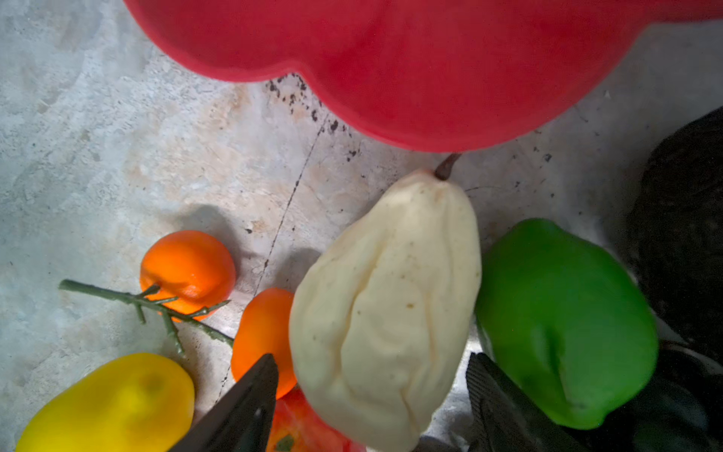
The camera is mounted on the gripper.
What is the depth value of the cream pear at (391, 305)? Somewhere near 2.8 in.
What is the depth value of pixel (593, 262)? Somewhere near 3.0 in.
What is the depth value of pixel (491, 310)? Somewhere near 3.5 in.
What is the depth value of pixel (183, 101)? Somewhere near 5.4 in.
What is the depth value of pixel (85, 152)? Somewhere near 6.0 in.
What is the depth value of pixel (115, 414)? Somewhere near 4.3 in.
